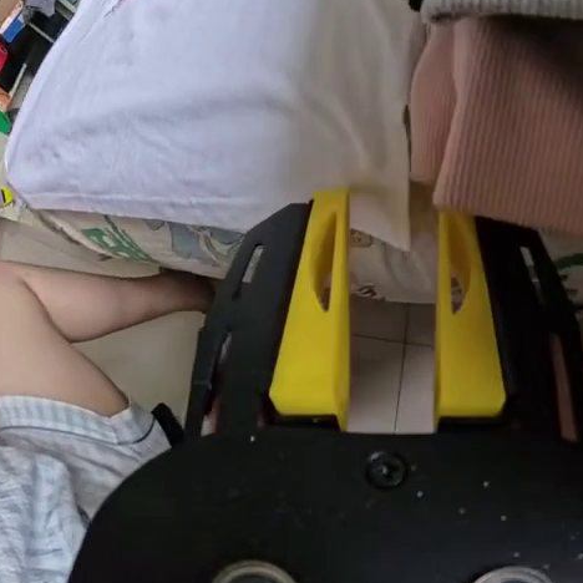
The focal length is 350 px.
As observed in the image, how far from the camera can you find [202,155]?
21.7cm

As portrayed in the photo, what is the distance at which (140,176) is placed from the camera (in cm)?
26.4

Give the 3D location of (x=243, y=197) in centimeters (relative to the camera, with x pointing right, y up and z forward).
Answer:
(-3.1, 5.6, 21.3)

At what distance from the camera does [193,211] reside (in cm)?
24.6

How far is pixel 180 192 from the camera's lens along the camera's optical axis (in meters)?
0.245

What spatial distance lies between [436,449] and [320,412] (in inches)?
0.94

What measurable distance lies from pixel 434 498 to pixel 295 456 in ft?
0.073

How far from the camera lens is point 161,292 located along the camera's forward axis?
767 millimetres

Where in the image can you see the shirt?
(254,55)

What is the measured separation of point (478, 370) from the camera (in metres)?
0.064

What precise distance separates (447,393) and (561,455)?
2.4cm

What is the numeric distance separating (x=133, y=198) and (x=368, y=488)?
0.945 feet

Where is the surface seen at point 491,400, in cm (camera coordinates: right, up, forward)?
(3.6, -2.3, 6.0)

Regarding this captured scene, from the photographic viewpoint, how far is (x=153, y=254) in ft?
1.301

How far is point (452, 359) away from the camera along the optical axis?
0.219 feet
